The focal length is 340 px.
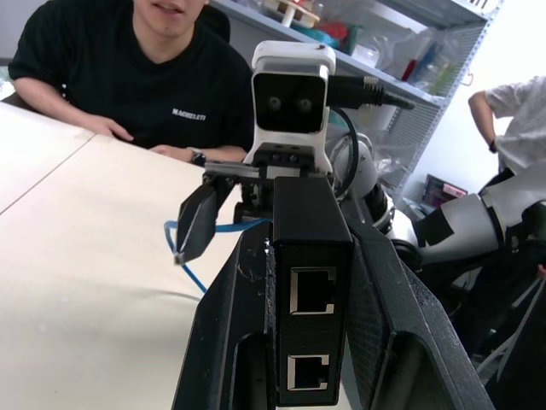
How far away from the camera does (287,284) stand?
7.8 cm

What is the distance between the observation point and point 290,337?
0.08m

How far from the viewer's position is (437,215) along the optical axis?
0.34 meters

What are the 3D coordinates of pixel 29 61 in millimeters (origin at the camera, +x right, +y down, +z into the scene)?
(-550, -328, 747)

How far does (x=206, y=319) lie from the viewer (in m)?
0.06

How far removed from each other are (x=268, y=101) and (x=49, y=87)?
0.81m

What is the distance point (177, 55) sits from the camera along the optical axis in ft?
2.60

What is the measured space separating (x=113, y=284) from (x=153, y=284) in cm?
3.8

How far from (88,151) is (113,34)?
0.35 metres

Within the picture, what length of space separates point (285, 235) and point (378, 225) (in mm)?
261

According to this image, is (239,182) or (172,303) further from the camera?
(172,303)

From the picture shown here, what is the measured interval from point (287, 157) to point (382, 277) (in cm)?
14.4

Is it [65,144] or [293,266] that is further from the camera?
[65,144]

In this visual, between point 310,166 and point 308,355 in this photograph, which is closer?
point 308,355

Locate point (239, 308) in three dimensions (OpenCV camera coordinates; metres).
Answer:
(-0.006, 0.019, 0.061)

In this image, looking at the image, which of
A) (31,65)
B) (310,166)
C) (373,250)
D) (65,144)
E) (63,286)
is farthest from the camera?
(31,65)

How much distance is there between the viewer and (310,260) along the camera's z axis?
0.251 ft

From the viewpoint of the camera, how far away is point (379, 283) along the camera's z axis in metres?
0.07

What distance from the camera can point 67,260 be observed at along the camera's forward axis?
33.0 cm

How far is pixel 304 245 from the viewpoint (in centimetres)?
7.5

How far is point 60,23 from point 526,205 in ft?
2.98

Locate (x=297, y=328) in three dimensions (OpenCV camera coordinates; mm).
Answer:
(6, 30, 82)

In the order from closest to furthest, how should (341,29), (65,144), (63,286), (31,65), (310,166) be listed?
1. (310,166)
2. (63,286)
3. (65,144)
4. (31,65)
5. (341,29)
